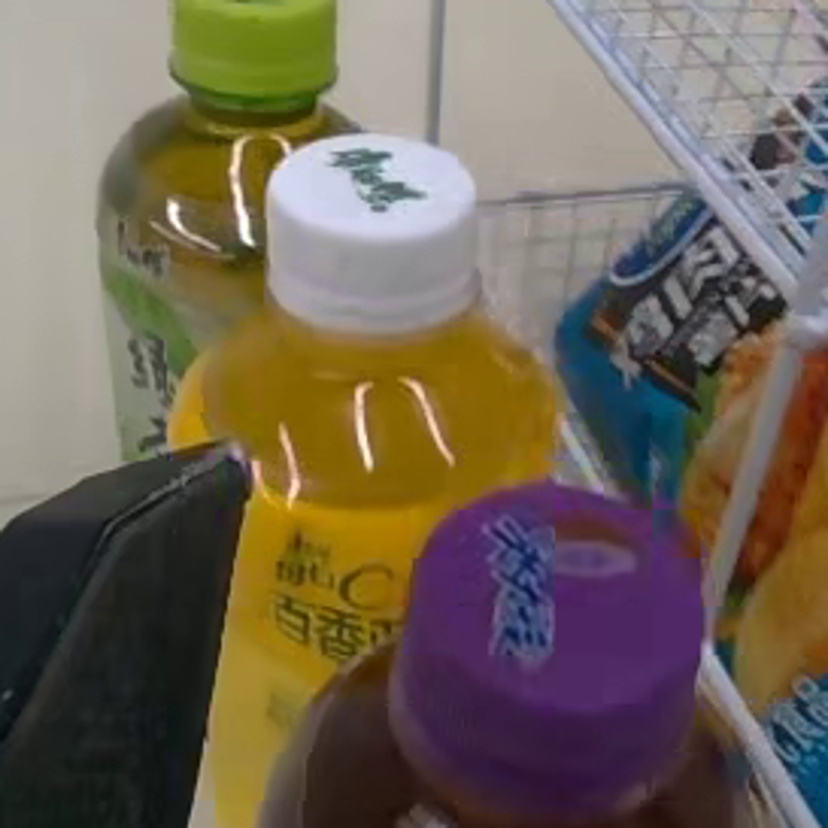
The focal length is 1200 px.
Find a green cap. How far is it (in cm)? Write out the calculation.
Position in the image: (256, 16)
Opposite edges: (174, 25), (335, 25)
Apparent size = 335 - 174 = 161 px
Actual size ≈ 2.9 cm
Depth = focal length × actual size / apparent size = 1200 × 2.9 / 161 = 21.6 cm
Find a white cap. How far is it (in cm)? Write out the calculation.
Position in the image: (368, 213)
Opposite edges: (268, 233), (474, 233)
Apparent size = 474 - 268 = 206 px
Actual size ≈ 2.8 cm
Depth = focal length × actual size / apparent size = 1200 × 2.8 / 206 = 16.3 cm
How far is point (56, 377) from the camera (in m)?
0.356
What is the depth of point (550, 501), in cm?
12.6
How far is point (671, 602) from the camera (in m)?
0.119
